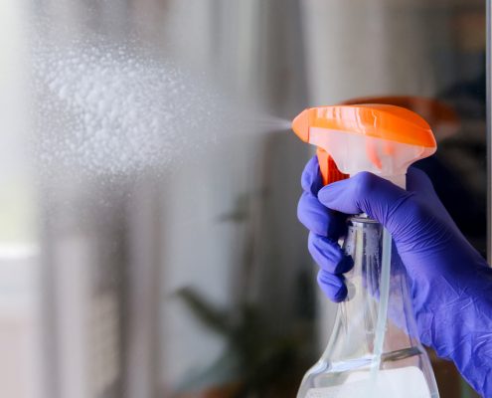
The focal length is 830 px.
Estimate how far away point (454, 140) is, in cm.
68.2
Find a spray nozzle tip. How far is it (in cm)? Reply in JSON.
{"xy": [302, 125], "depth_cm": 58.8}
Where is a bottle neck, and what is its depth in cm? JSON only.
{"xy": [368, 299], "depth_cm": 59.4}
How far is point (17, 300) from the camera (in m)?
0.66
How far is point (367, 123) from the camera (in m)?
0.53
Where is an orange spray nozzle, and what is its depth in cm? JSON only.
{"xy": [365, 139], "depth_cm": 54.2}
